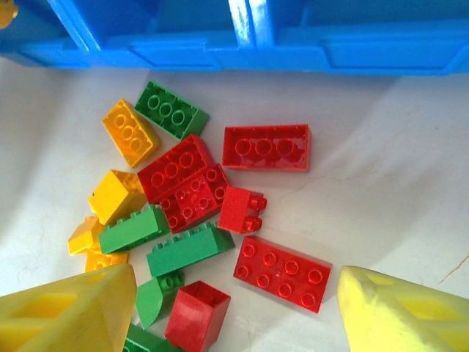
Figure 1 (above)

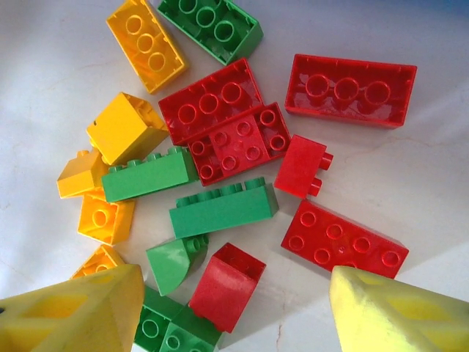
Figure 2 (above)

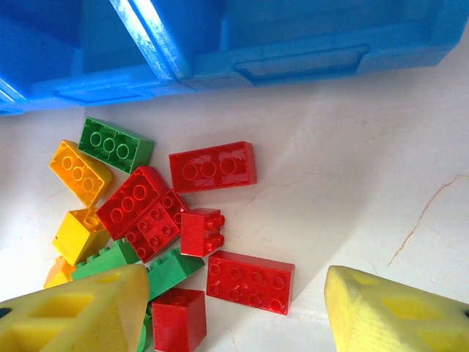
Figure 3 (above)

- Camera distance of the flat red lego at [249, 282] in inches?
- around 8.2 in
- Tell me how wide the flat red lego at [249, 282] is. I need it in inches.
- around 1.4 in
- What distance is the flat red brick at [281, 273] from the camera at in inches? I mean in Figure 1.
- around 7.8 in
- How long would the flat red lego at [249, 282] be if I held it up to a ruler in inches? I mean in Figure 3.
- around 2.5 in
